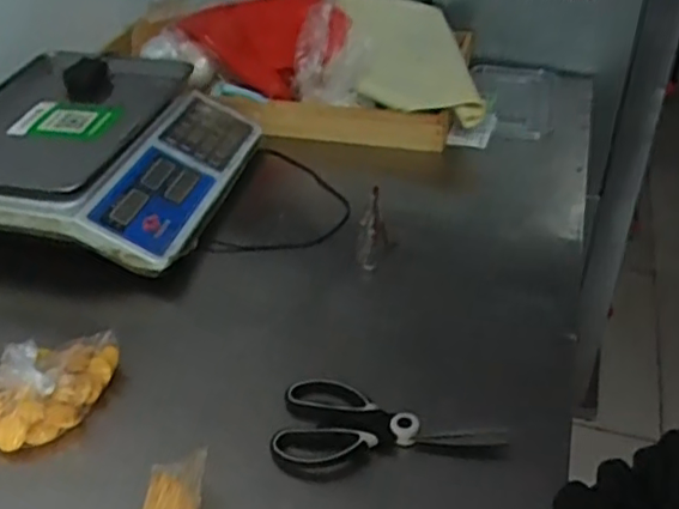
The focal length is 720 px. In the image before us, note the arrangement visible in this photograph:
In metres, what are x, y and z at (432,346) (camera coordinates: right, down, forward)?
(0.097, 0.096, 0.749)

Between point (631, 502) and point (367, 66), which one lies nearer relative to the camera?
point (631, 502)

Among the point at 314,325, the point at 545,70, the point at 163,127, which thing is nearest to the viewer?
the point at 314,325

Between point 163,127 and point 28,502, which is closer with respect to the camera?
point 28,502

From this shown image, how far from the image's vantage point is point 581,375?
1407mm

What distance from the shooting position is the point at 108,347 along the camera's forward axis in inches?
26.50

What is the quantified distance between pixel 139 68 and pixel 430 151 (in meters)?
0.41

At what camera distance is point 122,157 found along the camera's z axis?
83.2cm

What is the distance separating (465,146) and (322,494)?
55.6 cm

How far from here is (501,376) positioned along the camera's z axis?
2.404 ft

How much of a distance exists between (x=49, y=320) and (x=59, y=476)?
30.8 centimetres

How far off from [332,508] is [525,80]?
830 millimetres

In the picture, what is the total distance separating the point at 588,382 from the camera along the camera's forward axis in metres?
1.42

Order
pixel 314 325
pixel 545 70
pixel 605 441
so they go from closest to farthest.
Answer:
1. pixel 314 325
2. pixel 545 70
3. pixel 605 441

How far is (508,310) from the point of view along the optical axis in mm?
758

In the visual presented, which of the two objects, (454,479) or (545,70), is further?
(545,70)

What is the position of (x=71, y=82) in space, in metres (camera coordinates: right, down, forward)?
(-0.352, -0.226, 0.937)

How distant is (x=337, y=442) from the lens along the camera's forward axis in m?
0.61

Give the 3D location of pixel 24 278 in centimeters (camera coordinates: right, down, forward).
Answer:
(-38.3, 2.9, 86.6)

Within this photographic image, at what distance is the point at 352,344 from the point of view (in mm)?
747

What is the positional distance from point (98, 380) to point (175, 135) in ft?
1.15

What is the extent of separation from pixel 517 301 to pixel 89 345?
43.5 cm

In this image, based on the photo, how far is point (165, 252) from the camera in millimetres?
763
